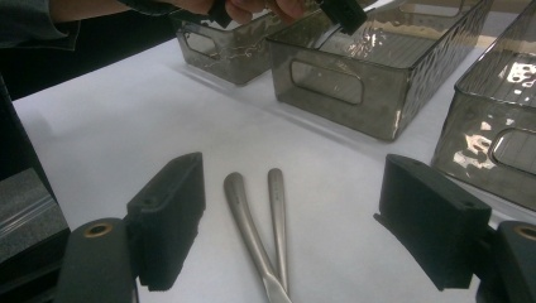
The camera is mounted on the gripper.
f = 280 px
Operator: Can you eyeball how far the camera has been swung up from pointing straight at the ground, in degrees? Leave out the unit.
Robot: 47
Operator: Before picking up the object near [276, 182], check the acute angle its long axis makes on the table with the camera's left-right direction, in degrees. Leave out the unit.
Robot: 88
